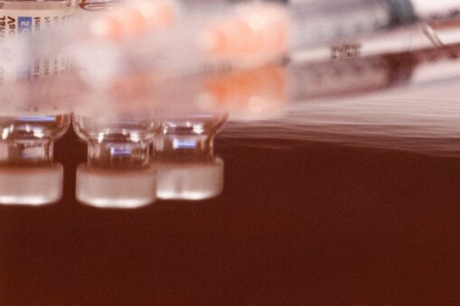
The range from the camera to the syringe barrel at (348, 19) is 0.31 metres.
